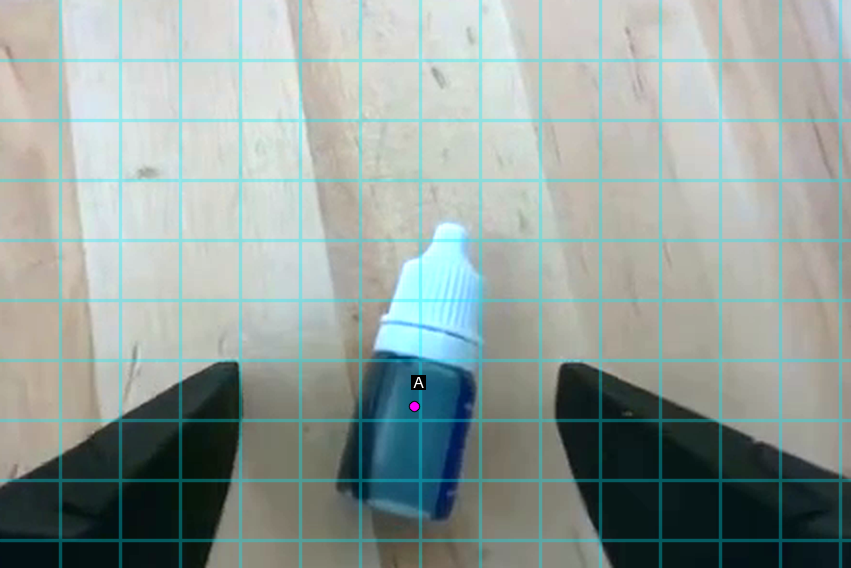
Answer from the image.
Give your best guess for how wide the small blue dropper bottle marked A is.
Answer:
Around 0.6 inches.
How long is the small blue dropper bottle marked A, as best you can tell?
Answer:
Around 1.9 inches.
